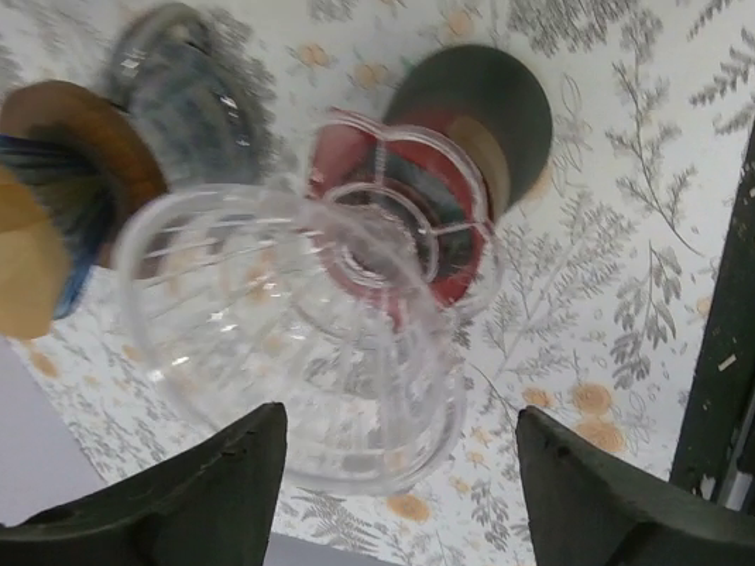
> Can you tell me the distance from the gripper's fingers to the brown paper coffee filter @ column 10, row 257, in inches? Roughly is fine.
approx 7 inches
